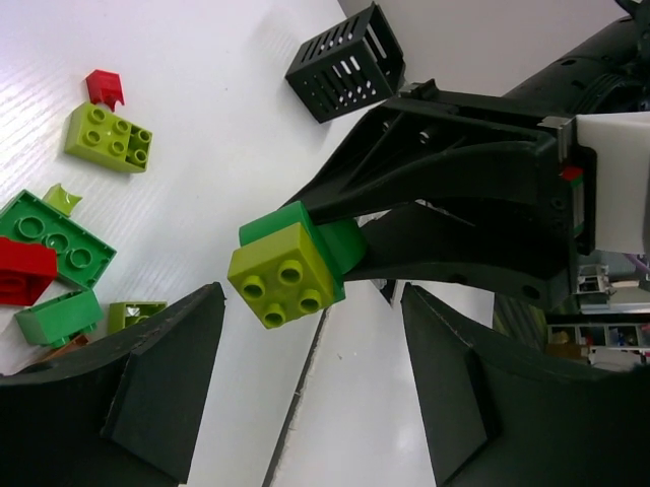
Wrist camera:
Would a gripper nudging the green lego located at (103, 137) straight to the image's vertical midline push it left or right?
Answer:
right
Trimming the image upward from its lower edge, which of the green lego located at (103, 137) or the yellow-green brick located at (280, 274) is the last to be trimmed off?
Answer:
the green lego
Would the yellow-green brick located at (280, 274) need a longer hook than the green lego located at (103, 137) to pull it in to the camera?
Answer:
no
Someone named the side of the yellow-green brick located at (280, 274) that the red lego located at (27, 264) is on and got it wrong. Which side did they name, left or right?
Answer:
right
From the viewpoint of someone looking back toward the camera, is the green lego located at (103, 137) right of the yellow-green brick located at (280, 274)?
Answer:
yes
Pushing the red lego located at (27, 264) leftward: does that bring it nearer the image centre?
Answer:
no
